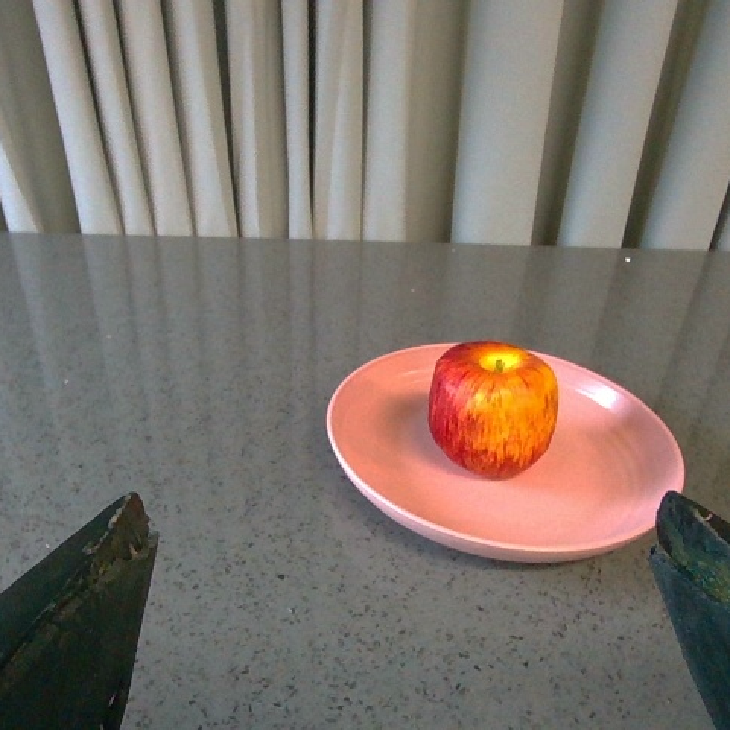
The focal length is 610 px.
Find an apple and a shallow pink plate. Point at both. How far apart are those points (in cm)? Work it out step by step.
Apple: at (491, 391), depth ≈ 30.8 cm
Shallow pink plate: at (586, 501), depth ≈ 32.5 cm
Gap across the image ≈ 8.1 cm
Depth gap = 32.5 - 30.8 = 1.7 cm
Straight-line distance = √(gap across the image² + depth gap²) = √(8.1² + 1.7²) = 8.3 cm
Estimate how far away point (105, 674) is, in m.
0.08
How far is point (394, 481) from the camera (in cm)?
33.4
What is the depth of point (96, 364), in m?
0.46
